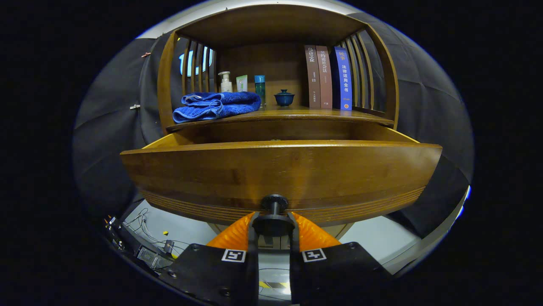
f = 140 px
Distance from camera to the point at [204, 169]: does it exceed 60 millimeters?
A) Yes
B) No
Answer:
A)
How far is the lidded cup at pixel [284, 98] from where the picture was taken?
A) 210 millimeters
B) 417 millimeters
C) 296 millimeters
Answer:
B)
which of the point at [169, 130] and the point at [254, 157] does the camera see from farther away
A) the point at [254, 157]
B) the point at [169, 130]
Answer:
B)
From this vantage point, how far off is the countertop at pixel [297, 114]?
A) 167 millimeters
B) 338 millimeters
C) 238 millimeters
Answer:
C)
